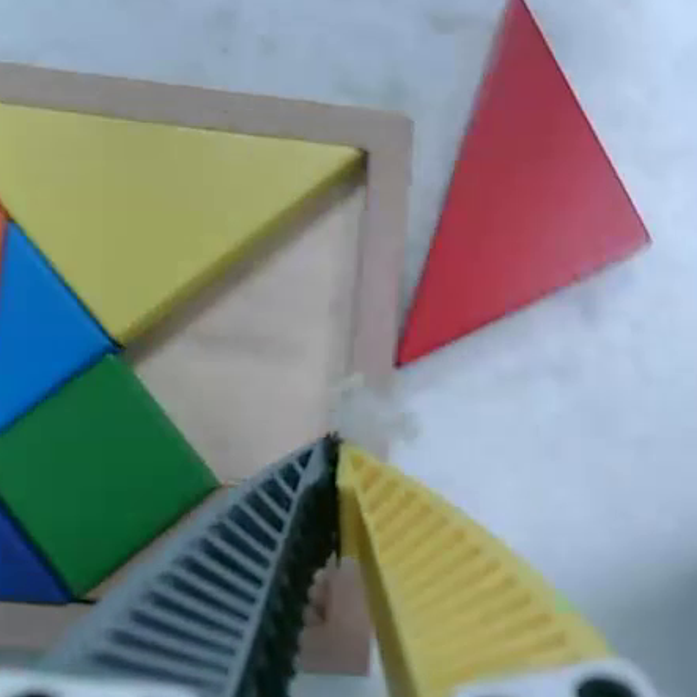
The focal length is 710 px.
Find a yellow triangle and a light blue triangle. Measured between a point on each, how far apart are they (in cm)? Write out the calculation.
Yellow triangle: pixel (139, 210), depth: about 15.1 cm
Light blue triangle: pixel (44, 337), depth: about 14.5 cm
Offset in the image plane: about 3.2 cm
Depth offset = 15.1 - 14.5 = 0.6 cm
Total distance = sqrt(offset in the image plane^2 + depth offset^2) = sqrt(3.2^2 + 0.6^2) = 3.3 cm
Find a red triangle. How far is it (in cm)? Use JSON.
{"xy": [538, 211], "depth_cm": 16.4}
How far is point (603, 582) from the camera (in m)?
0.156
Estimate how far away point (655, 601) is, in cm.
15.7
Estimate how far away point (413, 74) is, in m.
0.172
